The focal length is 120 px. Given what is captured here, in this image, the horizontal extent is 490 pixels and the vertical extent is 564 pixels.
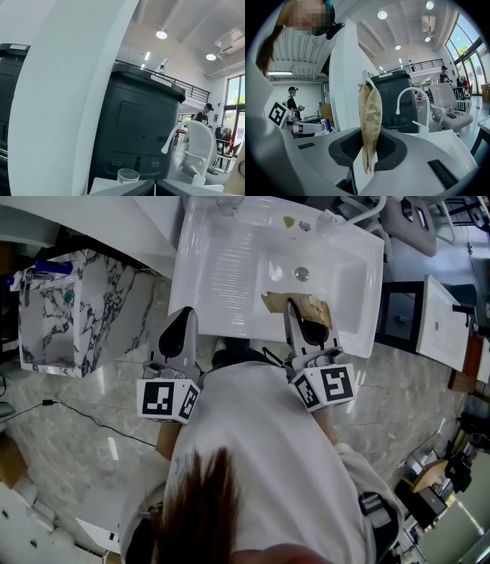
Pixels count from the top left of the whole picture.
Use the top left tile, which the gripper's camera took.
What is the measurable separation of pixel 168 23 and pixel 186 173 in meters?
6.14

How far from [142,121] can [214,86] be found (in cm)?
752.4

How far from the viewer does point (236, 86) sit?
4645 millimetres

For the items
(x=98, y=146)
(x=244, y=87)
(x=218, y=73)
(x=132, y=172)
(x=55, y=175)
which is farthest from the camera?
(x=218, y=73)

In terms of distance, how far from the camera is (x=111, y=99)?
60.4cm

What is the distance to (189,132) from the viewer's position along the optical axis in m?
1.07

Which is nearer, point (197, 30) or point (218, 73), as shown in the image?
point (197, 30)

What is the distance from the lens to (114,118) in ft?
1.94

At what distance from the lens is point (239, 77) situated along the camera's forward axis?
4582 millimetres

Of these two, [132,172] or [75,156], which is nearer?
[75,156]

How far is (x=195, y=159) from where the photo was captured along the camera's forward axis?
842 mm

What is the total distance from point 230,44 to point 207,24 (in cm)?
127.5

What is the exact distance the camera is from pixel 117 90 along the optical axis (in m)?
0.61

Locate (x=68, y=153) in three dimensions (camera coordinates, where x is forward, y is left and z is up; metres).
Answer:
(0.280, 0.139, -0.131)

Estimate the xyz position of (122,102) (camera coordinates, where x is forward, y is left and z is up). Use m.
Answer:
(0.607, 0.003, -0.023)

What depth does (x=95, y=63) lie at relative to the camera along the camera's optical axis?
1.033 feet

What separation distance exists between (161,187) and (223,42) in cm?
643.0
